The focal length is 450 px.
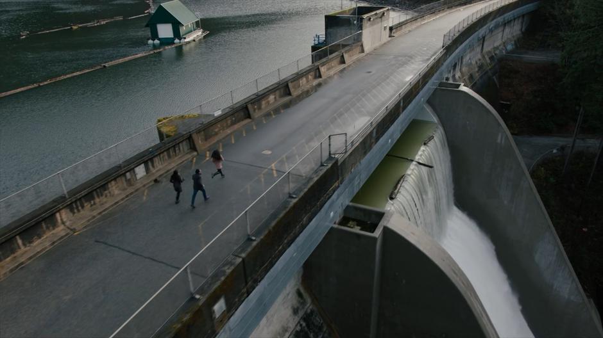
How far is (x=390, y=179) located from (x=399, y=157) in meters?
2.36

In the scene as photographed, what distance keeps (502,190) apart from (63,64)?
4448cm

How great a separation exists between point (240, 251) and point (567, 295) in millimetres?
16420

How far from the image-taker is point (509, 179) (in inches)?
826

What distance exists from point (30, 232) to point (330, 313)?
8702mm

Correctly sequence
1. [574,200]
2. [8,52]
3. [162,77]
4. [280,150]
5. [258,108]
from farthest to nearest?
[8,52], [162,77], [574,200], [258,108], [280,150]

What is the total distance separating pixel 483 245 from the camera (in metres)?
21.2

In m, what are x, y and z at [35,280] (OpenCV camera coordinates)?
(-4.69, 1.96, 7.93)

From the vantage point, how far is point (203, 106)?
14617 mm

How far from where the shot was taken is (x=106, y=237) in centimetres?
908

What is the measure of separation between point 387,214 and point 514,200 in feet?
36.3

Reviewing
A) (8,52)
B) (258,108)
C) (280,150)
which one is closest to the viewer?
(280,150)

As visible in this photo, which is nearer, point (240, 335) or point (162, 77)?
point (240, 335)

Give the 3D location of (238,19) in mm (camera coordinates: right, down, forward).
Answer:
(-10584, -25348, 76188)

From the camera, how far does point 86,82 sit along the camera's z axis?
40375mm

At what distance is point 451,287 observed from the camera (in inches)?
476

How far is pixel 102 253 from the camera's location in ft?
28.2

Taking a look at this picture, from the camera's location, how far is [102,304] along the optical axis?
7324 mm

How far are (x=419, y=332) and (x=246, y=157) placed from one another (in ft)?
23.7

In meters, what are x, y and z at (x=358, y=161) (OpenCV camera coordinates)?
(1.68, -0.22, 13.18)

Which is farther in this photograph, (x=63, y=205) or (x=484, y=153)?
(x=484, y=153)

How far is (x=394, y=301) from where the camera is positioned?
1320cm

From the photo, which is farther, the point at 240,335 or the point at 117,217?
the point at 117,217
